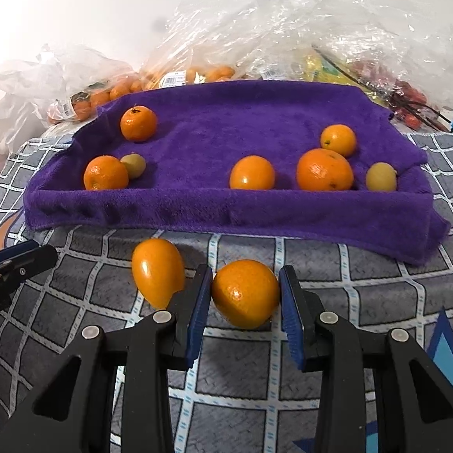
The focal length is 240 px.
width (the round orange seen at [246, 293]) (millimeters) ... 32
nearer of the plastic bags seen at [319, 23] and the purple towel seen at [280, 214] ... purple towel
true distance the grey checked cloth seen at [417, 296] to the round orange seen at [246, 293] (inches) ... 3.9
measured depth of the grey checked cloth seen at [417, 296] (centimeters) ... 10.5
